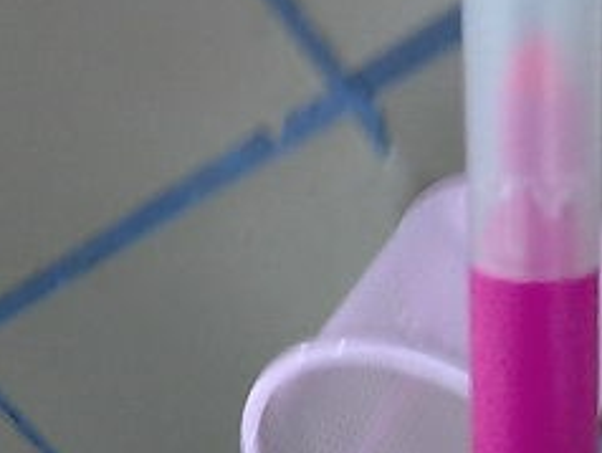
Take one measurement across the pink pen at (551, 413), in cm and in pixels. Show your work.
True size ≈ 1.5 cm
Endpoints: (471, 413), (598, 413)
Apparent size = 598 - 471 = 127 px
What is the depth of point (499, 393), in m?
0.135
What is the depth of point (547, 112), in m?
0.126
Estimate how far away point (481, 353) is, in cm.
13.6
